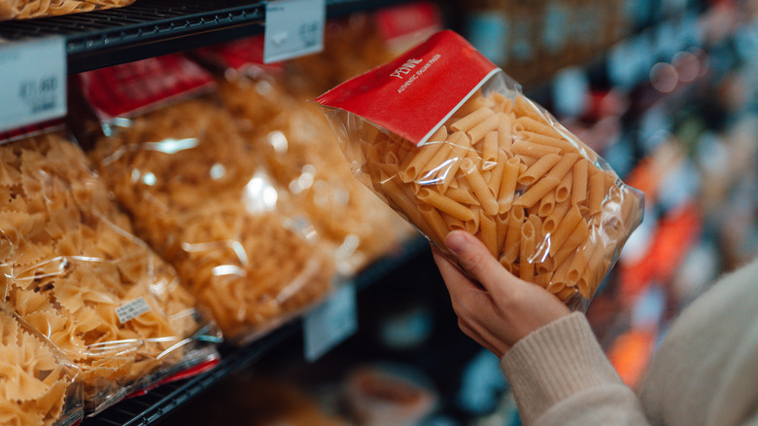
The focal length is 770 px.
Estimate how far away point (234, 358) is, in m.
0.672
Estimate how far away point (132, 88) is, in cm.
76.1
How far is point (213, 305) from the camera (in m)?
0.679
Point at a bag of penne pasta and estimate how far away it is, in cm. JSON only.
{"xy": [483, 165], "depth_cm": 57.9}
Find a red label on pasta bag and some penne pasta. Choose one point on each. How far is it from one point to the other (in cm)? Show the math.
Red label on pasta bag: pixel (415, 88), depth ~ 59.2 cm
Penne pasta: pixel (527, 251), depth ~ 57.6 cm
Difference in the image plane ~ 15.0 cm
Depth difference = 59.2 - 57.6 = 1.6 cm
Straight-line distance = sqrt(difference in the image plane**2 + depth difference**2) = sqrt(15.0**2 + 1.6**2) = 15.1 cm
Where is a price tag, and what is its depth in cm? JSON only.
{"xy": [330, 323], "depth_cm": 78.1}
